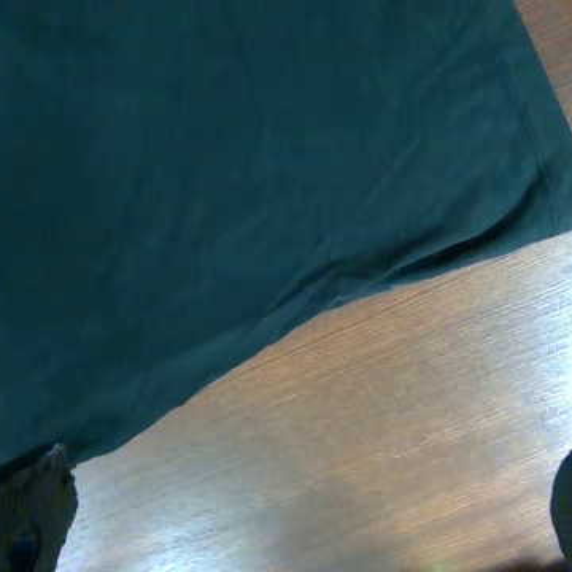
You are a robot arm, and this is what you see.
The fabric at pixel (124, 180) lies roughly 31.9 cm from the fingertips.
